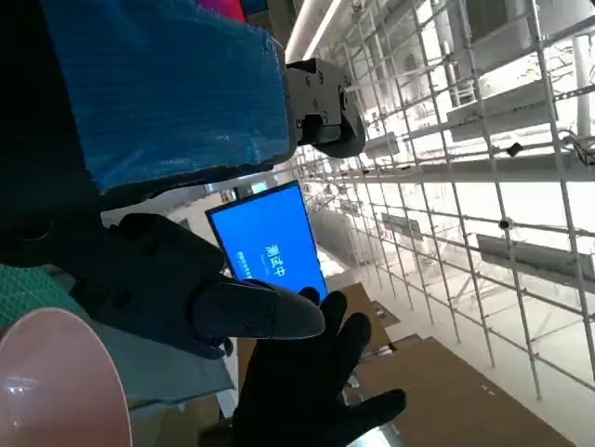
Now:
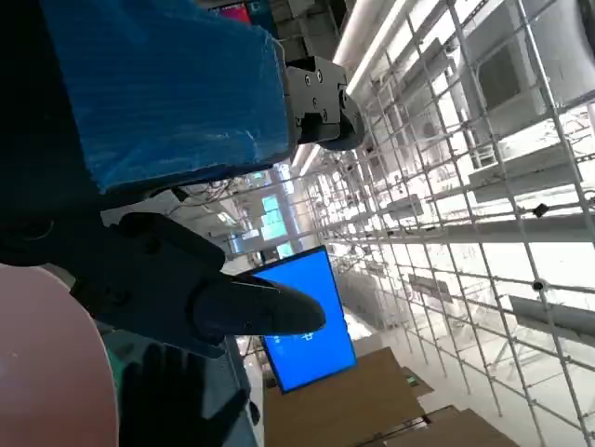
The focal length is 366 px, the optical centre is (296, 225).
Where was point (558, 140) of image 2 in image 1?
[539, 77]
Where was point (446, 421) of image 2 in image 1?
[411, 348]
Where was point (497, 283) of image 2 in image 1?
[466, 222]
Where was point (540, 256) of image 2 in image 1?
[509, 196]
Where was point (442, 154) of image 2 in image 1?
[421, 90]
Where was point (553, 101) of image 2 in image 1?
[540, 32]
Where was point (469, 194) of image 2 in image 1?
[446, 132]
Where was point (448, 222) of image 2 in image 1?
[423, 161]
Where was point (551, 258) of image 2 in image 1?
[519, 197]
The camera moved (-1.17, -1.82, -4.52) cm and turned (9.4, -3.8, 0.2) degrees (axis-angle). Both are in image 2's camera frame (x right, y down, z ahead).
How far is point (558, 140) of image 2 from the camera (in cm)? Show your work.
Match in image 1: (539, 77)
Lens distortion: small
Corrected for the turn = (539, 77) rotated by (-9.4, 3.8, -0.2) degrees = (561, 137)
Disparity in x = 561 - 558 = 3 px, too small to triangulate
Estimated depth ≈ 251.3 cm
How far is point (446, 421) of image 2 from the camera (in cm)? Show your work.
Match in image 1: (411, 348)
Lens distortion: small
Corrected for the turn = (411, 348) rotated by (-9.4, 3.8, -0.2) degrees = (449, 423)
Disparity in x = 449 - 446 = 3 px, too small to triangulate
Estimated depth ≈ 333.9 cm
